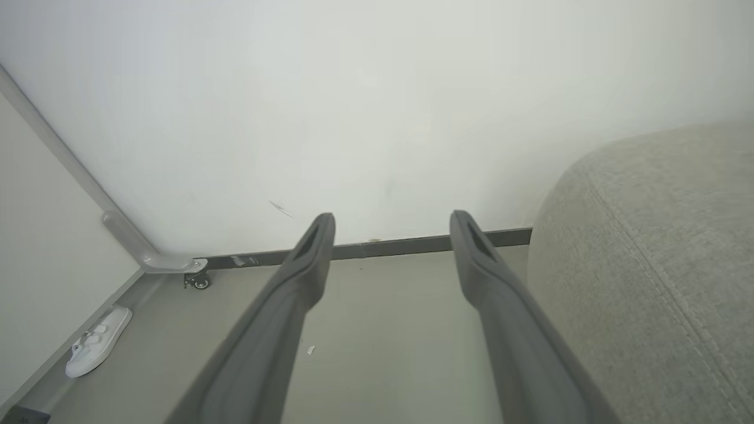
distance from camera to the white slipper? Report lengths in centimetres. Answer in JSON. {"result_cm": 65}
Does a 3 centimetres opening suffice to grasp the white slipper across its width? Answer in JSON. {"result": false}
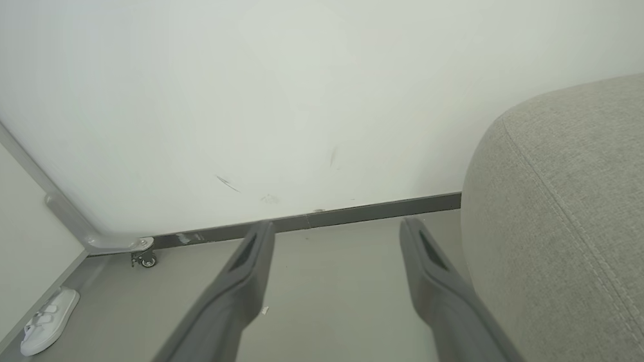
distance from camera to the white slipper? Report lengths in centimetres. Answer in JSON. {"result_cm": 74}
